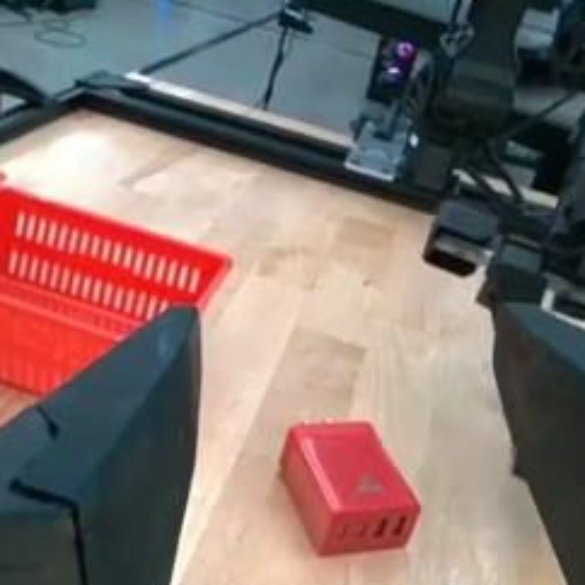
### The red block at (349,489) — how wide is it in reality?
A: 9.7 cm B: 4.9 cm
B

### What's the camera's distance to the red block at (349,489)?
A: 34.2 cm B: 49.5 cm C: 23.6 cm
A

